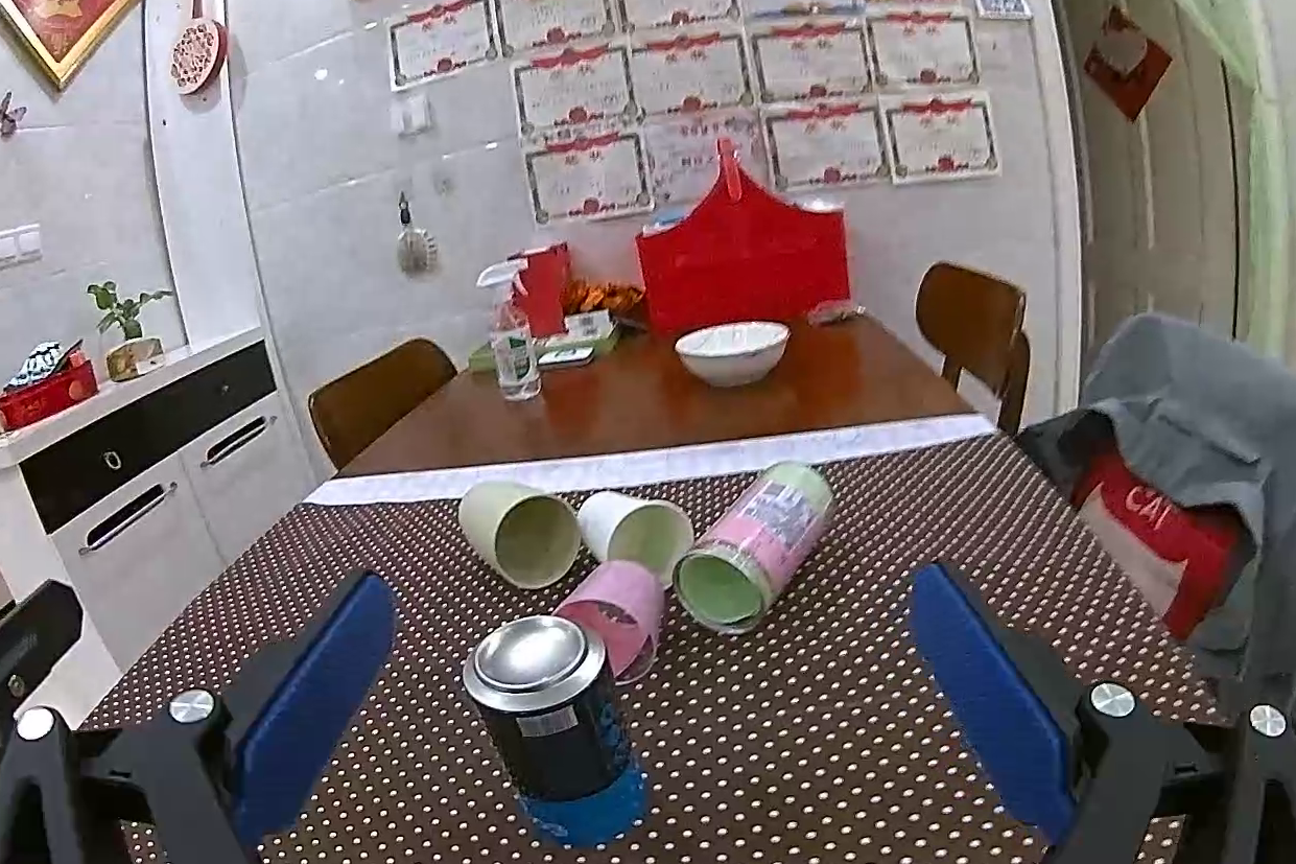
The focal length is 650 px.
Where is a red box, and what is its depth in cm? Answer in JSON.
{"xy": [750, 258], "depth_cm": 124.7}
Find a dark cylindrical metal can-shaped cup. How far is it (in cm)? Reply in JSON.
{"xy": [541, 682], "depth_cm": 24.3}
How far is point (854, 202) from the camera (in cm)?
138.5
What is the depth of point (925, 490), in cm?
55.2
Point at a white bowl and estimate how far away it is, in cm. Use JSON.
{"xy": [738, 352], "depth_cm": 89.2}
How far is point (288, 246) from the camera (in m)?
1.544
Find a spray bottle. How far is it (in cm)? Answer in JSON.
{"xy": [512, 333], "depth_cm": 101.7}
